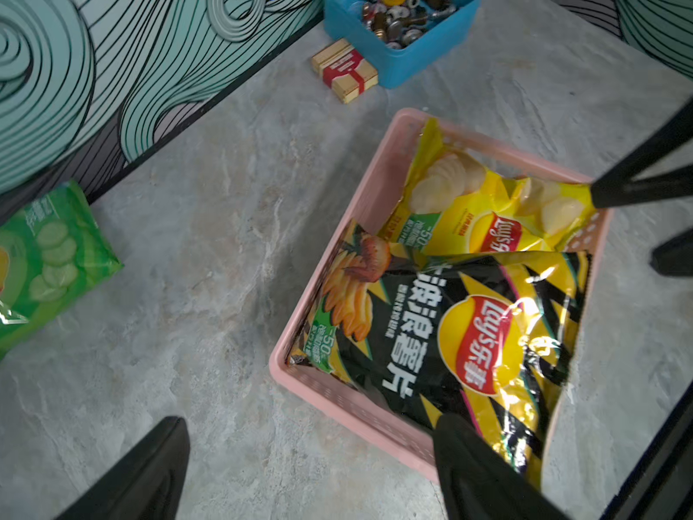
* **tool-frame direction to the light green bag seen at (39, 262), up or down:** Down.
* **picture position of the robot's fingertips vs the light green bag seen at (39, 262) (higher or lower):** Lower.
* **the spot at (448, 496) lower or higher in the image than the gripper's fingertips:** Lower.
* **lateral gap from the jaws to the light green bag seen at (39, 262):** Left by 0.326 metres.
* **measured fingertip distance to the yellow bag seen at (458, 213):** 0.308 metres.
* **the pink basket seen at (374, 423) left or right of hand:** Right.
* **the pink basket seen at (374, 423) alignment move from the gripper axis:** Right by 0.069 metres, down by 0.194 metres.
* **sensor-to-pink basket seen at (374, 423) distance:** 0.312 metres.
